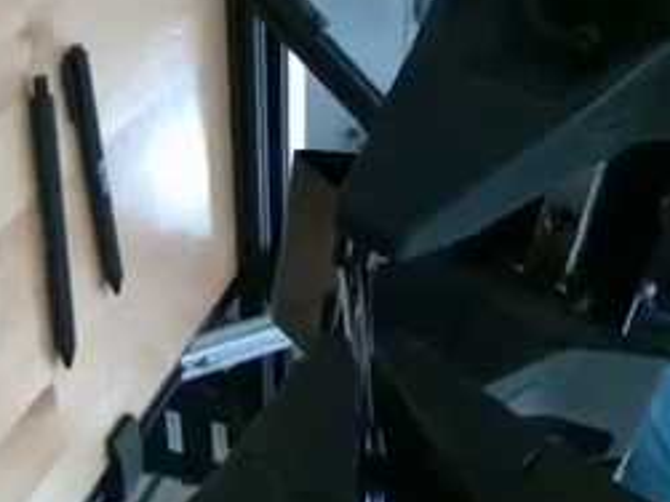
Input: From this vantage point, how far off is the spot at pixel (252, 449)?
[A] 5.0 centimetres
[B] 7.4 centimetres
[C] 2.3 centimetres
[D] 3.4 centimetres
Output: [B]
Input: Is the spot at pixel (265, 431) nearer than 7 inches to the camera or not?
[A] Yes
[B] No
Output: [A]
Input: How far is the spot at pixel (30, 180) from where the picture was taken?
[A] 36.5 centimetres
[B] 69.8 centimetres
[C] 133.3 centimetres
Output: [A]
